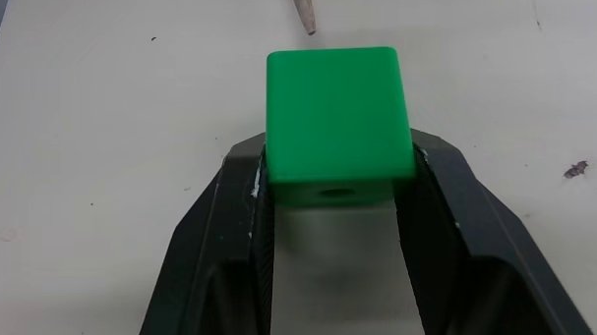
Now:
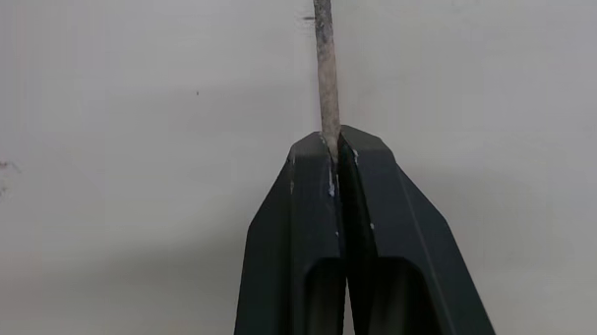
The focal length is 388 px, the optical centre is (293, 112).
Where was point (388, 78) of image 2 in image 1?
hidden
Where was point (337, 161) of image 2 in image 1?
on the gripper
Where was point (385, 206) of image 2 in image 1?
on the gripper
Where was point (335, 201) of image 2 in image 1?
on the gripper
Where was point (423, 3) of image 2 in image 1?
hidden
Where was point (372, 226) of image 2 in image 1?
on the gripper
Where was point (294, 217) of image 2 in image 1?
on the gripper
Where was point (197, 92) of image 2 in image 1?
hidden
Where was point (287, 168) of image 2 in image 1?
on the gripper
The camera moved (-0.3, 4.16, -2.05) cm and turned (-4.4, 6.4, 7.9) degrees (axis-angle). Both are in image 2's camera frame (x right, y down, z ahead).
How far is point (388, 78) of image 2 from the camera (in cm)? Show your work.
In image 1: hidden, so can't triangulate
Depth ≈ 11.4 cm
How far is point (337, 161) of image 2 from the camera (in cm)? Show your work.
In image 1: it moves with the camera, so can't triangulate
Depth ≈ 8.8 cm
